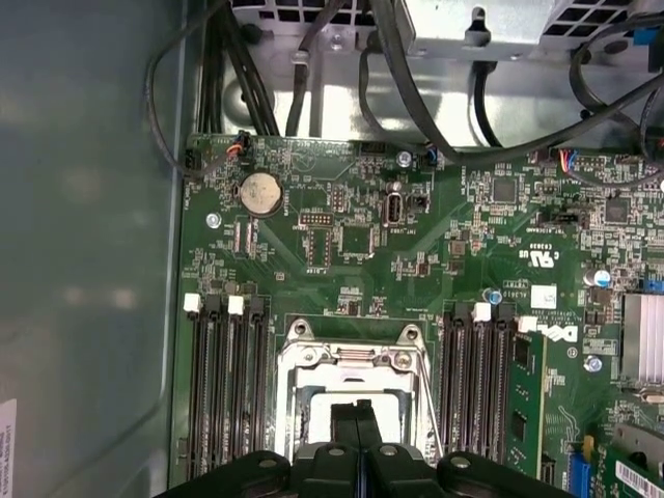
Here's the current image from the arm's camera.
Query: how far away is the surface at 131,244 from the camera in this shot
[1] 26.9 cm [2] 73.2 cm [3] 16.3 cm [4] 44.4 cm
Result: 3
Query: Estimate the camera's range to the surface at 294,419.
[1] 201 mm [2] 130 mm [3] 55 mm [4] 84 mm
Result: 1
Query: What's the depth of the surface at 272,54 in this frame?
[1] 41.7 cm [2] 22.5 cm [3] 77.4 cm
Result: 2
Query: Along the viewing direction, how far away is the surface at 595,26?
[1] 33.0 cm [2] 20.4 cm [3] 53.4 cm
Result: 2
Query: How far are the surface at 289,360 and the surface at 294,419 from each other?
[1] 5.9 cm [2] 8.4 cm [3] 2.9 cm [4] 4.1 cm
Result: 3
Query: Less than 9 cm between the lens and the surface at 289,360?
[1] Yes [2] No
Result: 2
